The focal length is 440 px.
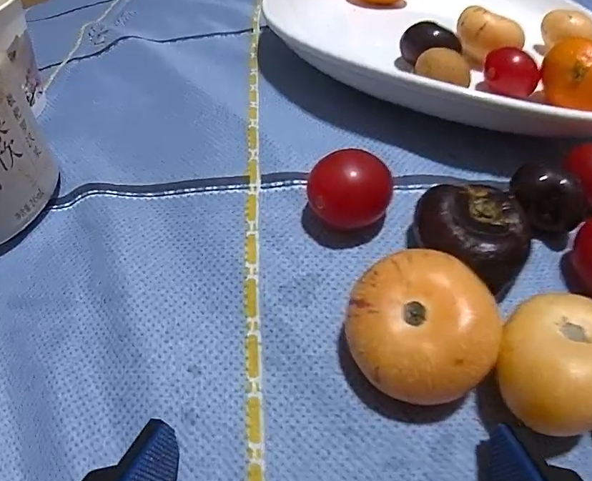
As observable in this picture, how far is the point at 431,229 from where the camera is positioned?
0.137 meters

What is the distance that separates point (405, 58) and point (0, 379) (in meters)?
0.241

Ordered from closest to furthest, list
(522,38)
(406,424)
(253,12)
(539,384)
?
1. (539,384)
2. (406,424)
3. (522,38)
4. (253,12)

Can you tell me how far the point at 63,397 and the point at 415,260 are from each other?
0.120 meters

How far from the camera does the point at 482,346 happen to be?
0.340 feet

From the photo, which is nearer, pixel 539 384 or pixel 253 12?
pixel 539 384

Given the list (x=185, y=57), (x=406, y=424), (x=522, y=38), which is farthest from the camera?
(x=185, y=57)

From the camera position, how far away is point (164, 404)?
123 mm

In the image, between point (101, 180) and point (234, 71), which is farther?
point (234, 71)

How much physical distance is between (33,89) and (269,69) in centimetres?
15.0

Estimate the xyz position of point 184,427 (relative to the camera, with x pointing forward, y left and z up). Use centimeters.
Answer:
(11.9, 3.4, -5.4)

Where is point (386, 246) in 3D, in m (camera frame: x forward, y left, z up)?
(0.157, -0.033, -0.002)

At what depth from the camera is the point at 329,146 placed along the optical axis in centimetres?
19.3

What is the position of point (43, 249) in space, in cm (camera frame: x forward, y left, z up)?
(16.9, 11.0, 0.0)

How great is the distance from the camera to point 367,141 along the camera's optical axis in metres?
0.194

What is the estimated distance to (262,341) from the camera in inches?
5.36

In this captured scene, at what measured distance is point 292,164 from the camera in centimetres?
18.6

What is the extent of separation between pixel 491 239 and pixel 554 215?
38 millimetres

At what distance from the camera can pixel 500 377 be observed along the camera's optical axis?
10.6 cm

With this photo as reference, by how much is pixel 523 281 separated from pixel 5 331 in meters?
0.199

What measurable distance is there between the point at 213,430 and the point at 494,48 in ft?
0.768

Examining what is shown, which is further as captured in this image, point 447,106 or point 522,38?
point 522,38

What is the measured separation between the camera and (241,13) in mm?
314
